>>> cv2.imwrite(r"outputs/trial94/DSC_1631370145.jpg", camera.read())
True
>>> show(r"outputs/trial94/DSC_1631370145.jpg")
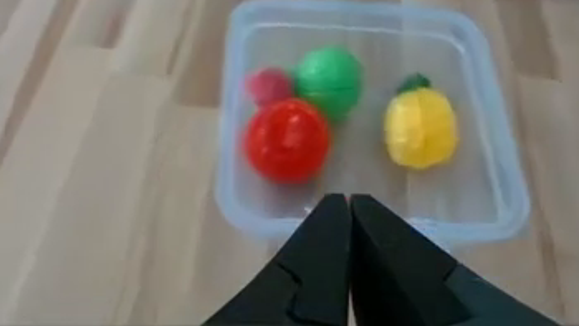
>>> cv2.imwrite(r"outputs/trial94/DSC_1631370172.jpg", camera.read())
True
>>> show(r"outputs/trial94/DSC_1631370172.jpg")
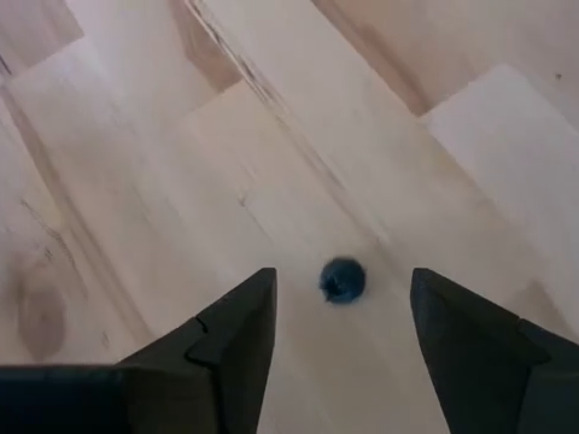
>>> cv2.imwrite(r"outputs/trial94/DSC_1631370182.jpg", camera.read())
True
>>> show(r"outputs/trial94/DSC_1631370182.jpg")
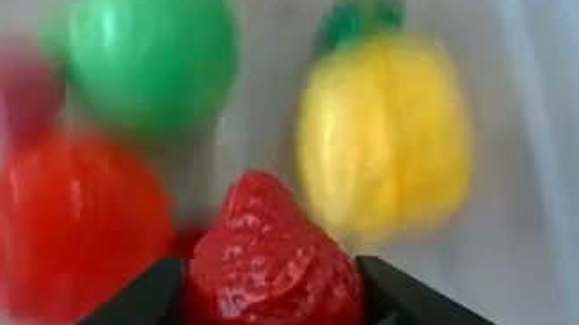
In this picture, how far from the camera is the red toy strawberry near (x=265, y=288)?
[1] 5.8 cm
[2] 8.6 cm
2
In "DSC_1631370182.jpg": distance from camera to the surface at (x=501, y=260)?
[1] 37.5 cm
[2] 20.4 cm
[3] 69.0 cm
2
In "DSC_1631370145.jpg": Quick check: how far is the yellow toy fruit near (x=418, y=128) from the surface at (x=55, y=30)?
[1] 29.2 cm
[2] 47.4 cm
1
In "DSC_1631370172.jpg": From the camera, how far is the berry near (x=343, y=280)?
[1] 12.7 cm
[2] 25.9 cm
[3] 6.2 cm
1
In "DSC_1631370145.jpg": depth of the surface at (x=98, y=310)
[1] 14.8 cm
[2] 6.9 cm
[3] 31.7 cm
3
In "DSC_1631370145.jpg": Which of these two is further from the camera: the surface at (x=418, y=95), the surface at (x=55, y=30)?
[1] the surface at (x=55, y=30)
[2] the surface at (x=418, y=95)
1
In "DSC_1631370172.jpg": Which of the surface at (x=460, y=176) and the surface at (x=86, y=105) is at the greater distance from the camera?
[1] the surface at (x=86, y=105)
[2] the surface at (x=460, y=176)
1
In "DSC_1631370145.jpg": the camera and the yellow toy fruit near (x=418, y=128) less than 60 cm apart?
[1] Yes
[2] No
1
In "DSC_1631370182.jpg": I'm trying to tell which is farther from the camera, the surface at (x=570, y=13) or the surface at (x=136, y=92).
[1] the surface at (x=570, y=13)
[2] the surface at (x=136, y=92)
1
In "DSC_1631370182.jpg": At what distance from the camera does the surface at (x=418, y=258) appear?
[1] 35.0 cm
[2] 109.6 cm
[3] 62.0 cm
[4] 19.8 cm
4
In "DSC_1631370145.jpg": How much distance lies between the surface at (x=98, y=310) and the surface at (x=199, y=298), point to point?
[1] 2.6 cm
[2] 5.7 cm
2
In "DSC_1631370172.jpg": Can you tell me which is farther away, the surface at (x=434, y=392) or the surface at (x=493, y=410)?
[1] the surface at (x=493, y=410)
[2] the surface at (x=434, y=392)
2
